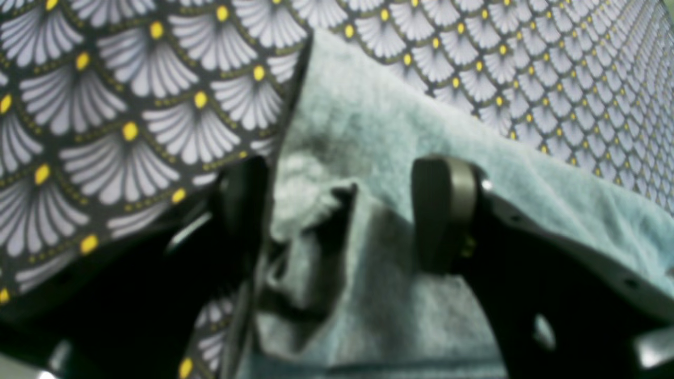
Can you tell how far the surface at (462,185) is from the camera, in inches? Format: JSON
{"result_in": 3.2}
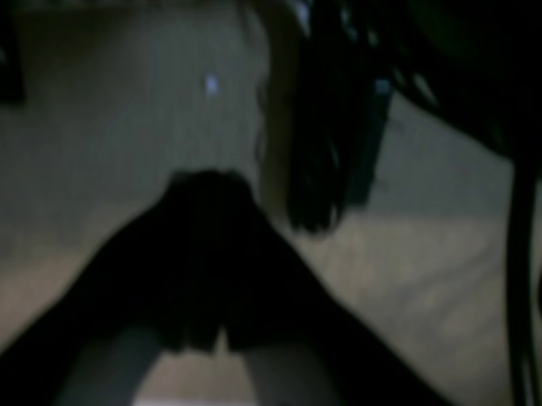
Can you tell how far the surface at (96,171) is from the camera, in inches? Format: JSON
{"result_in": 25.1}
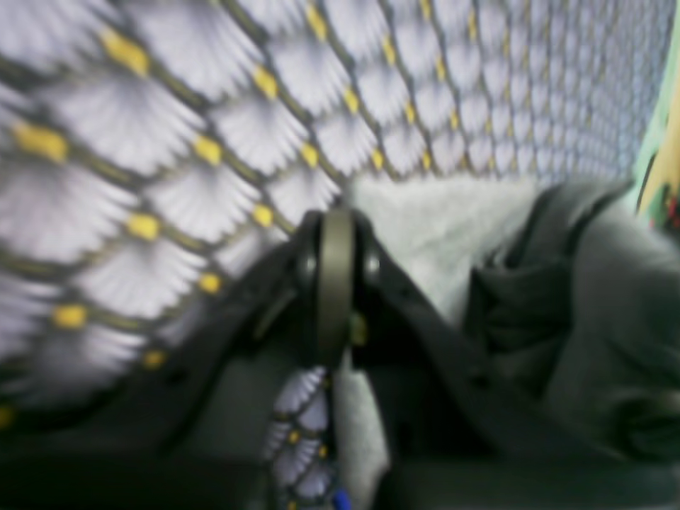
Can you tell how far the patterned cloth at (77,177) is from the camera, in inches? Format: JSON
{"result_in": 3.2}
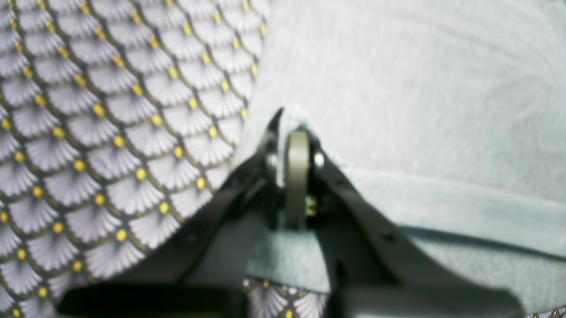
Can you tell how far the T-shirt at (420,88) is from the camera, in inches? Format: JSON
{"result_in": 8.4}
